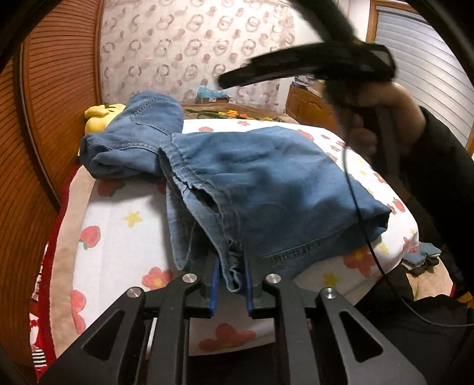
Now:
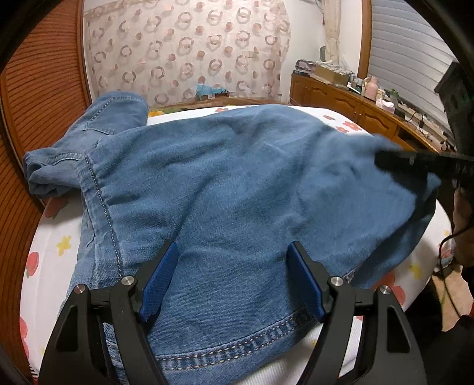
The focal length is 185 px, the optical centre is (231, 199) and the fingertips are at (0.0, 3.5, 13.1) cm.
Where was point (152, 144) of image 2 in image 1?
[221, 145]
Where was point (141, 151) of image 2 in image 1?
[214, 148]
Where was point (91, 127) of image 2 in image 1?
[143, 122]
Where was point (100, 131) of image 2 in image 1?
[155, 127]
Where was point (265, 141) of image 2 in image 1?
[293, 158]
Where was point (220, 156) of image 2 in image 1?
[267, 163]
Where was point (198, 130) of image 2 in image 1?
[251, 141]
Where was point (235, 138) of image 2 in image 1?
[274, 151]
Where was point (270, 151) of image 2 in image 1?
[299, 166]
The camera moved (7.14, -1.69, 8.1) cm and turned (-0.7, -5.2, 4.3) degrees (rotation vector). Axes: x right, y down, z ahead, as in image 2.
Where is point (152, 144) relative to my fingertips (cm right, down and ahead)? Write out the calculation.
In image 1: (221, 145)
Lens distortion: too large to triangulate
Depth ~ 14.8 cm
Right of the camera ~ -7.1 cm
Down from the camera ~ -4.9 cm
From the fingertips = (right, down, depth) - fingertips = (-7.1, -4.9, 14.8) - (0.0, 3.5, 13.1) = (-7.1, -8.4, 1.7) cm
Is that point where the fingertips would close? no
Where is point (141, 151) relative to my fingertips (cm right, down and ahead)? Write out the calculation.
In image 1: (214, 148)
Lens distortion: too large to triangulate
Depth ~ 14.3 cm
Right of the camera ~ -7.8 cm
Down from the camera ~ -4.2 cm
From the fingertips = (right, down, depth) - fingertips = (-7.8, -4.2, 14.3) - (0.0, 3.5, 13.1) = (-7.8, -7.7, 1.2) cm
Is that point where the fingertips would close? no
